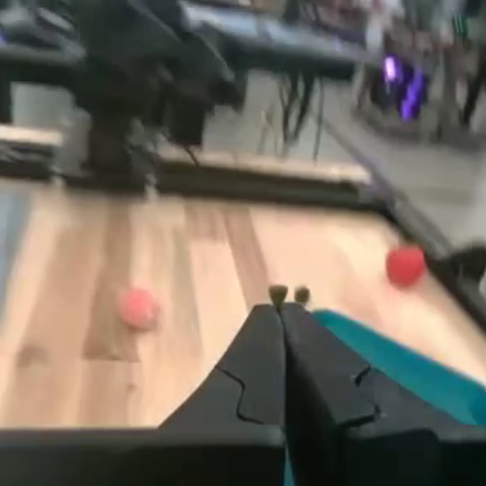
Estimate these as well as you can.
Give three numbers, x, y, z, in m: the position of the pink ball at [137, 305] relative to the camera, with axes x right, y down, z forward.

[-0.070, 0.053, 0.381]

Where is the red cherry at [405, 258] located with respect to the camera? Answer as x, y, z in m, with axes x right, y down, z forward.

[0.184, 0.022, 0.515]

